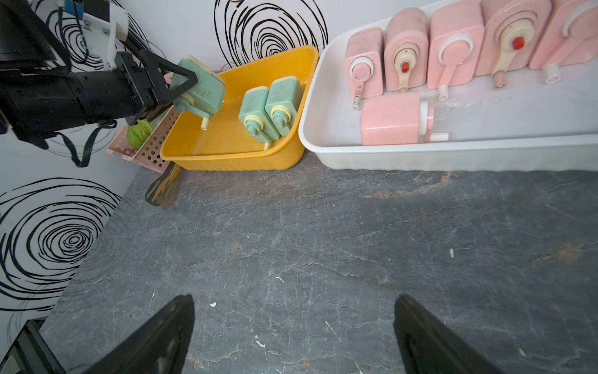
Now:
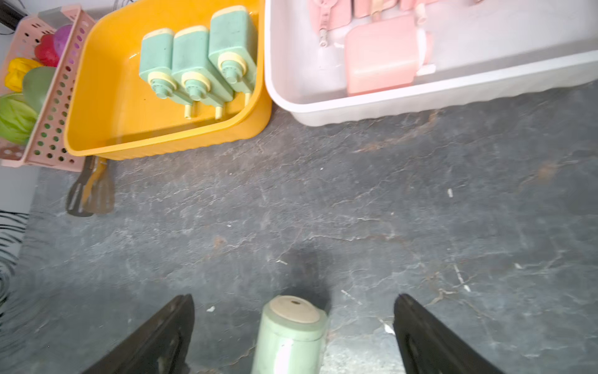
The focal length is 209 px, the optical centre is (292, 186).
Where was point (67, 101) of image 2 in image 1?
[171, 125]
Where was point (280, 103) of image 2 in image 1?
[304, 143]
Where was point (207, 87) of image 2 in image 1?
[261, 127]
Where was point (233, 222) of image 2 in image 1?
[251, 235]
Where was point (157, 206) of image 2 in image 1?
[202, 209]
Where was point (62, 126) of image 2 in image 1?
[163, 140]
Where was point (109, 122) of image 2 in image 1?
[192, 142]
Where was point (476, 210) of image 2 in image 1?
[477, 277]
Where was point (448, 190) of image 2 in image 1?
[451, 250]
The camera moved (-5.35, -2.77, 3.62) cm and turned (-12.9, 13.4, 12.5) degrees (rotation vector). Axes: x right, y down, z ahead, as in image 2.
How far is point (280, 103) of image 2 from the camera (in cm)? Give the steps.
In image 1: (304, 143)
Lens distortion: small
With the camera's turn undone = (304, 143) rotated by (12.9, -13.4, -12.5) degrees = (238, 93)
Shift in x = 238 - 280 = -42 px
Pixels from centre = 238 - 292 = -54 px
Depth = (focal length * move right - pixels from centre * move ahead) / shift = (209 * (-5.35) - (-54) * 3.62) / (-42) = (-1118.15 - (-195.48)) / (-42) = -922.67 / (-42) = 22.0 cm
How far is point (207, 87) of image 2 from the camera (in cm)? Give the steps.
In image 1: (261, 127)
Lens distortion: small, but non-square pixels can throw off triangulation
Estimated depth: about 28.7 cm
